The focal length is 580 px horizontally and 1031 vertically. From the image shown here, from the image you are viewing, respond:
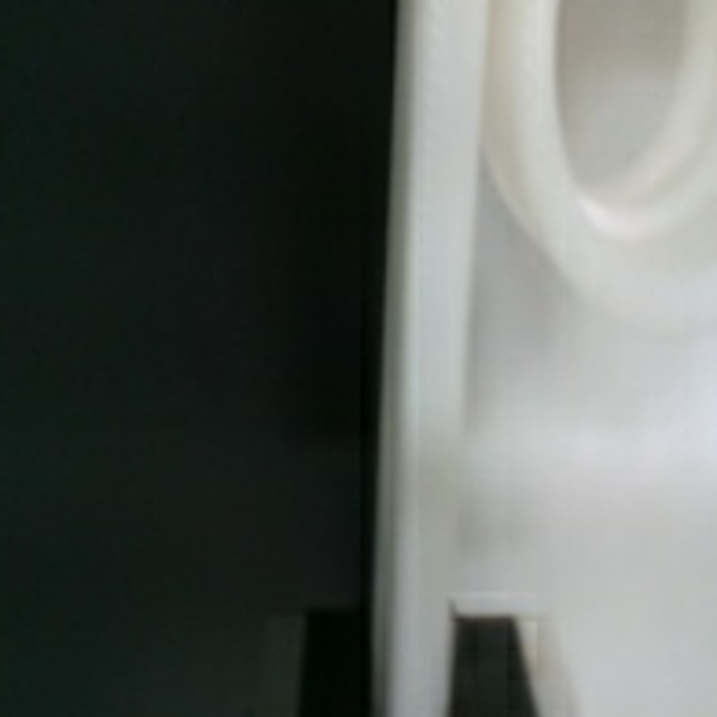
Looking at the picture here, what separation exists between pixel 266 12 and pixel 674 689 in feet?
0.337

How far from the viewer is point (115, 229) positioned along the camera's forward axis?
0.293ft

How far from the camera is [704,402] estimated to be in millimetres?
93

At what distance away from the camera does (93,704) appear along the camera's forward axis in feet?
0.340

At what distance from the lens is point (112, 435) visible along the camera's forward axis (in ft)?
0.312

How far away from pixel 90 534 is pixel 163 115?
0.137 ft

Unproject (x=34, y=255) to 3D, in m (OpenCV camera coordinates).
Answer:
(-0.050, -0.009, 0.090)

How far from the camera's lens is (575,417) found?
0.343 ft

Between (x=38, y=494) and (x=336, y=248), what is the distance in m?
0.054

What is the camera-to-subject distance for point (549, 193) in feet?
0.206

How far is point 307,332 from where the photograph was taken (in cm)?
9.5

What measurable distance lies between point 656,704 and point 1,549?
0.396 ft

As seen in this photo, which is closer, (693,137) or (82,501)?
(693,137)

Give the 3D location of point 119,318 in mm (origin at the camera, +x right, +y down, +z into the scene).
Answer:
(-37, -4, 92)

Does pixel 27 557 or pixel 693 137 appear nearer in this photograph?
pixel 693 137

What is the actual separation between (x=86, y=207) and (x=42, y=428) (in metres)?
0.022

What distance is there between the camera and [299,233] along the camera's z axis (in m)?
0.093

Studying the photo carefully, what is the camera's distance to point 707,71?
0.076 metres

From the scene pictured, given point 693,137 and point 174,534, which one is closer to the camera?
point 693,137

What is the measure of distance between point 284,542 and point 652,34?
0.071 m

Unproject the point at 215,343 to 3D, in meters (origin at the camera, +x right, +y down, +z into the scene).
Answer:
(-0.023, -0.001, 0.092)
